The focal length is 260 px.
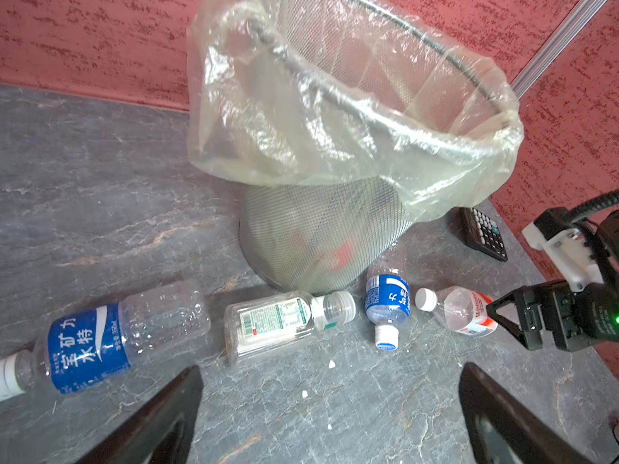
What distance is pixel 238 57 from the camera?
166mm

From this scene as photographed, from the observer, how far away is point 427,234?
548 mm

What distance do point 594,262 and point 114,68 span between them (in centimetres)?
74.1

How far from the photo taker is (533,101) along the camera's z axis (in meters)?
0.655

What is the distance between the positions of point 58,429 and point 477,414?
341mm

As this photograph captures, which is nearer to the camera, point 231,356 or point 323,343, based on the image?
point 231,356

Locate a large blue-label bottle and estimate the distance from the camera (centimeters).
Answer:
(86,346), 23.7 centimeters

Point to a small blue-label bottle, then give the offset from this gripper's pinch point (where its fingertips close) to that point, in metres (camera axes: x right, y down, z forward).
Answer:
(387, 301), offset (0.101, 0.038, 0.257)

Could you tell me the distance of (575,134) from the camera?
57.5 cm

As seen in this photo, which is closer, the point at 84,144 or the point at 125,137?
the point at 84,144

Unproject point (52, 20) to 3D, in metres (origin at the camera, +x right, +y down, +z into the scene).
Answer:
(-0.375, -0.291, 0.413)

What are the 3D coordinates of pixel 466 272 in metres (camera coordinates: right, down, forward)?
(0.329, 0.078, 0.519)

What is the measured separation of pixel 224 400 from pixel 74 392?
0.135 metres

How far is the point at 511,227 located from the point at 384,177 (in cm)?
77.7

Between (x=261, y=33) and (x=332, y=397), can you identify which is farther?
(x=332, y=397)

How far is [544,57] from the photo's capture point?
2.016 feet

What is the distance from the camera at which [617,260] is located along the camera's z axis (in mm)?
202

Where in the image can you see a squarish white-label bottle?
(279, 321)

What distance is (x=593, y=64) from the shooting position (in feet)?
1.778

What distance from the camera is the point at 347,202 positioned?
0.219 m
